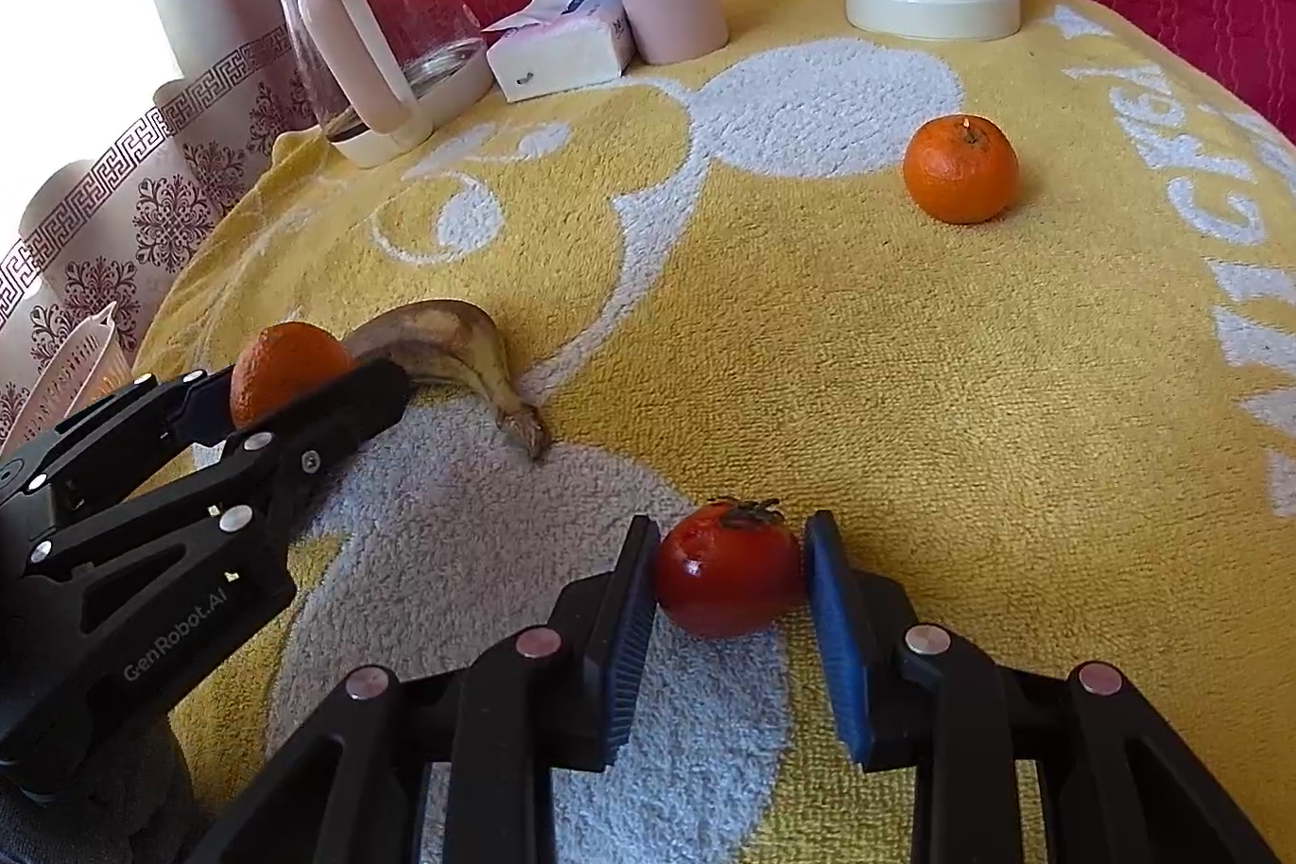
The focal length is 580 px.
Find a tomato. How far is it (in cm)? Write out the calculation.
Position in the image: (728, 563)
Edges: (664, 609), (792, 531)
Size in pixels = sqrt((792 - 664)^2 + (609 - 531)^2) = 150 px
Actual size: about 3.0 cm
Distance = focal length * actual size / size in pixels = 580 * 3.0 / 150 = 11.6 cm
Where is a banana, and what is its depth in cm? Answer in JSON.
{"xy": [440, 342], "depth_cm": 17.1}
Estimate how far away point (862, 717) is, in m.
0.069
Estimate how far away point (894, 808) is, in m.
0.085
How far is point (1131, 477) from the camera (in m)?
0.116
